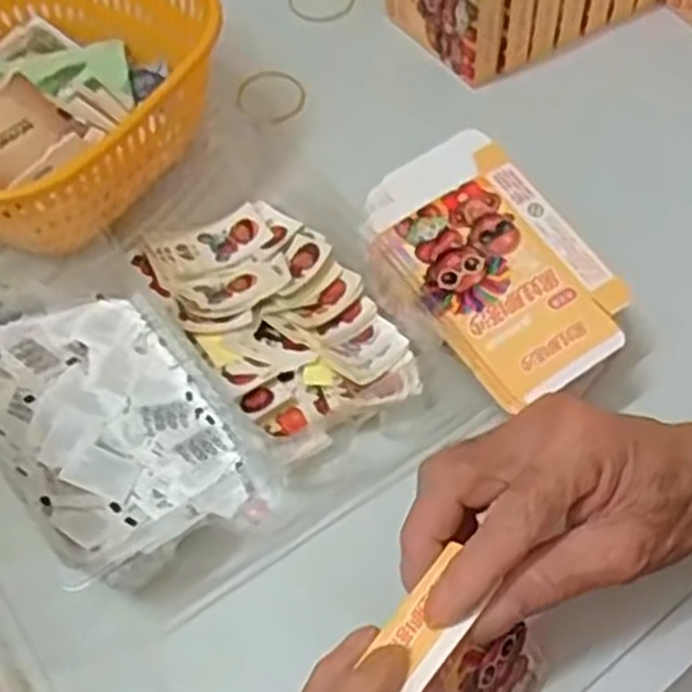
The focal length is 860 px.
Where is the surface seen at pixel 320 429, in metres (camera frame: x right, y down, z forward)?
(-0.013, 0.044, 0.446)

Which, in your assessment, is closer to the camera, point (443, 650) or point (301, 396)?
point (443, 650)

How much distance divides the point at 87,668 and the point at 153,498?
0.282ft

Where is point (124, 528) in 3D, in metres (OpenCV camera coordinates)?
(-0.104, 0.088, 0.415)

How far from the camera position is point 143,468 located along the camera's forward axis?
17.18 inches

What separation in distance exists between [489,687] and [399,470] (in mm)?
134

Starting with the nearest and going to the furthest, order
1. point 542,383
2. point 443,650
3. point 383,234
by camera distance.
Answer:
point 443,650 < point 542,383 < point 383,234

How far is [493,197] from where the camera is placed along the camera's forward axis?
45.8 cm

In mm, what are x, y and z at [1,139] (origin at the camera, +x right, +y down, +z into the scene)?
(-195, -113, 554)

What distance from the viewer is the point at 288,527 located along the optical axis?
0.427 metres

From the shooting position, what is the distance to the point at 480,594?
29.6 centimetres

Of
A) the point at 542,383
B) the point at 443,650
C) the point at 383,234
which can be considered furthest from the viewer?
the point at 383,234

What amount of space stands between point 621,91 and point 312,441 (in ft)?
1.135

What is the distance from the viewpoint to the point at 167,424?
1.493ft

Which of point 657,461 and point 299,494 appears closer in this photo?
point 657,461

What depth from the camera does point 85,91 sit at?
568 millimetres

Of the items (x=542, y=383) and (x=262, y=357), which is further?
(x=262, y=357)

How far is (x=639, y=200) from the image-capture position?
25.28 inches

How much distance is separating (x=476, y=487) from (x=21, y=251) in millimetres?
328

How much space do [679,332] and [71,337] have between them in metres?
0.441

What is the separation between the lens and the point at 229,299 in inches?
18.84

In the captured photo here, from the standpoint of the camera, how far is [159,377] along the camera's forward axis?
1.558 feet

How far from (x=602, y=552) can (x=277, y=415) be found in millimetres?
199
